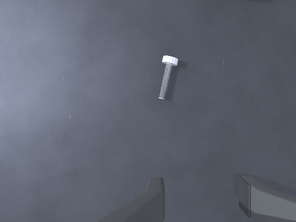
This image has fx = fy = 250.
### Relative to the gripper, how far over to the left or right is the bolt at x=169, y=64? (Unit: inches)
0.5 in left

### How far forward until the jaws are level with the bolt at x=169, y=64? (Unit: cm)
~6.0 cm

